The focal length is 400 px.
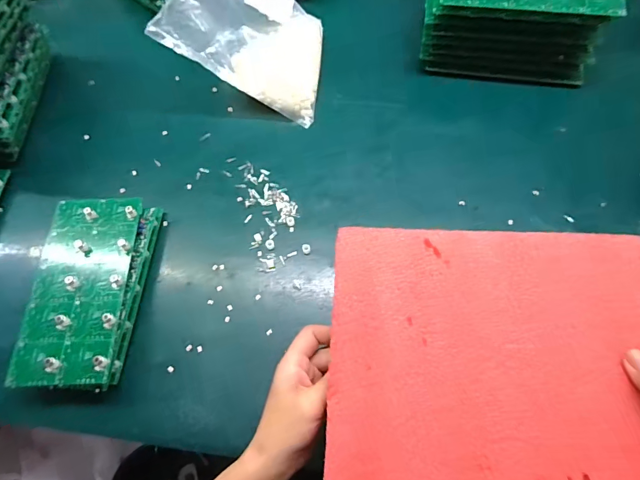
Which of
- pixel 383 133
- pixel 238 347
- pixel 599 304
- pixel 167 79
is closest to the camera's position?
pixel 599 304

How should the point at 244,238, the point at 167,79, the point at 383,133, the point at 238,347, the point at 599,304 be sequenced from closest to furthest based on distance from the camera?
the point at 599,304, the point at 238,347, the point at 244,238, the point at 383,133, the point at 167,79

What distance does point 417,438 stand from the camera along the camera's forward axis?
11.09 inches

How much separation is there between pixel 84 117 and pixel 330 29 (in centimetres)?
41.1

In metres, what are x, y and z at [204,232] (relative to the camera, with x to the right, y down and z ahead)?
(-0.148, -0.007, 0.519)

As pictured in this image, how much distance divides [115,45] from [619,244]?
0.81m

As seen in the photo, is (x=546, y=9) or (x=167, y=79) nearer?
(x=546, y=9)

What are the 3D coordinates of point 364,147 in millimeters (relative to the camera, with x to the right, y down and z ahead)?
(63, -126, 567)

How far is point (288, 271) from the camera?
48.9 cm

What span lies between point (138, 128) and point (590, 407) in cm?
65.3

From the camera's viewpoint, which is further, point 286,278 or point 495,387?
point 286,278

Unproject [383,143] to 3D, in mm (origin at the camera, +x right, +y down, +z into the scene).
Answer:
(89, -131, 563)

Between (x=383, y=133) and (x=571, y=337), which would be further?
(x=383, y=133)

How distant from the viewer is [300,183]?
550mm

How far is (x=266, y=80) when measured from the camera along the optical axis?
0.59 metres

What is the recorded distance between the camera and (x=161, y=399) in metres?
0.43

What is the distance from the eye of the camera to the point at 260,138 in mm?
598

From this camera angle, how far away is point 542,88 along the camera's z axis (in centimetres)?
58.4

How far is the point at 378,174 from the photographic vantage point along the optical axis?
0.54 meters

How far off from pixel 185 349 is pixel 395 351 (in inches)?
10.32

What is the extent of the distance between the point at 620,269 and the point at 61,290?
21.99 inches

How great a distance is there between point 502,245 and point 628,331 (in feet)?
0.39

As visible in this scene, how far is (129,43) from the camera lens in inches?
29.05
